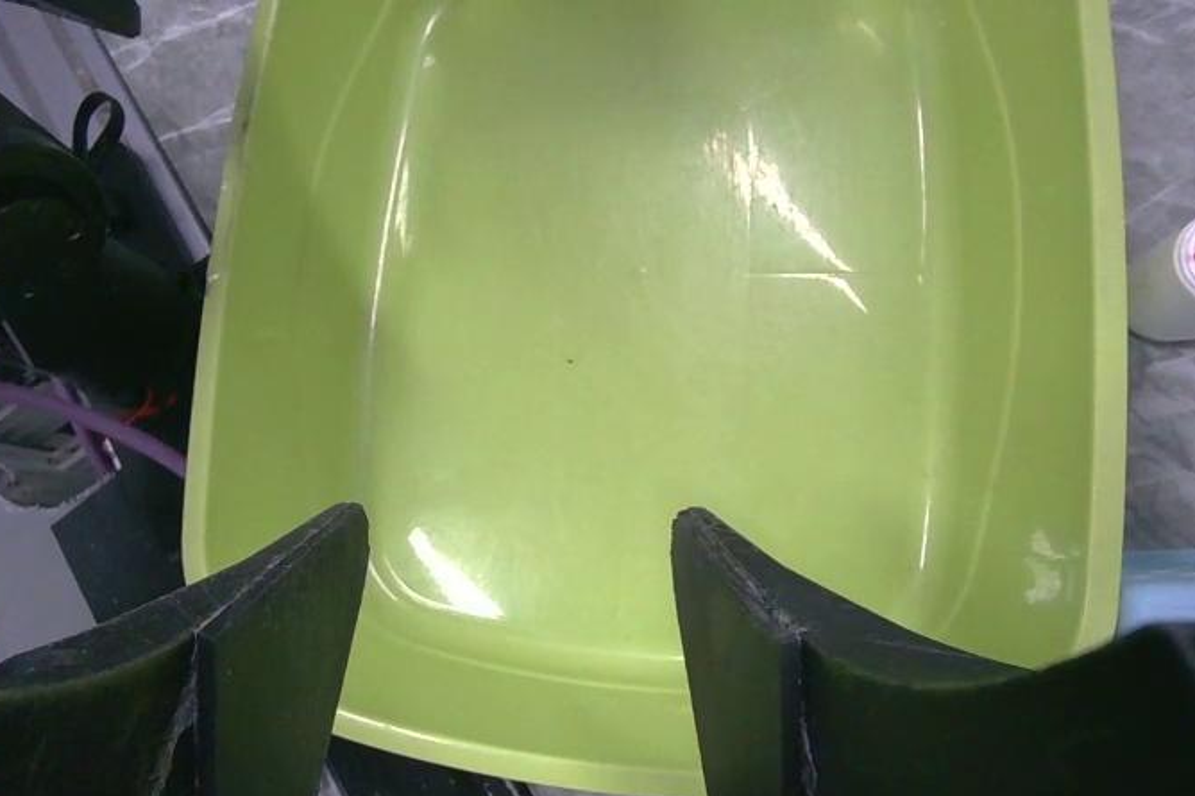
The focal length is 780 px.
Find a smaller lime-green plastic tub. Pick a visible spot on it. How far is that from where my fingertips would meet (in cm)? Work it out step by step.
Where the fingertips would meet: pixel (518, 523), depth ≈ 14.9 cm
Smaller lime-green plastic tub: pixel (669, 254), depth ≈ 32.3 cm
Ahead = object depth − fingertip depth = 32.3 − 14.9 = 17.4 cm
Right of the fingertips ≈ 5.6 cm
Down from the fingertips ≈ -9.0 cm
Distance = √(ahead² + right² + down²) = √(17.4² + 5.6² + (-9.0)²) = 20.4 cm
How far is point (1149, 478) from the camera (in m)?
0.275
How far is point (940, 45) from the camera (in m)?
0.309
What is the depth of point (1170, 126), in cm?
29.6
